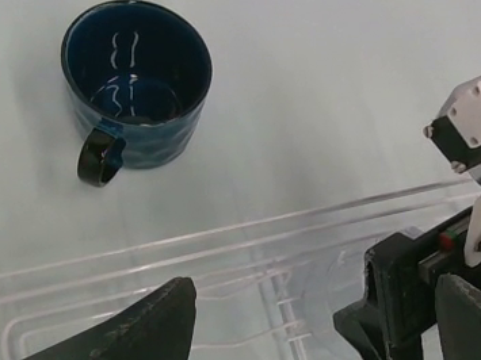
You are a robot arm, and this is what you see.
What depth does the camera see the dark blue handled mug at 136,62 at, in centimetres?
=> Roughly 37.7 centimetres.
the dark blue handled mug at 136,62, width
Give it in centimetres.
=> I'd put it at 8.4 centimetres.
